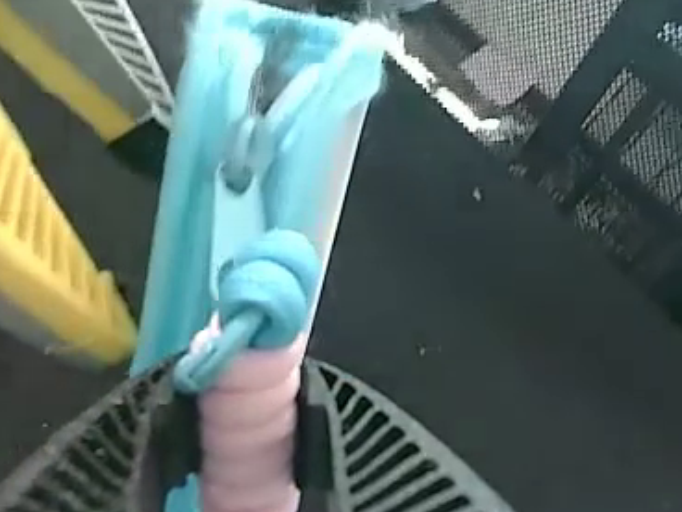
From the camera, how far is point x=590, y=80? 58.4 centimeters.
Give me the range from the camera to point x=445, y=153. 57.5 centimeters.
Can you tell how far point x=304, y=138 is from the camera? 14.3 centimeters.
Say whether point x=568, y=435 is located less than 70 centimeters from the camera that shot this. Yes.
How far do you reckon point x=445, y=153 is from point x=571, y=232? 9.8 centimeters.
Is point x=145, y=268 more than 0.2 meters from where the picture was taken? Yes.
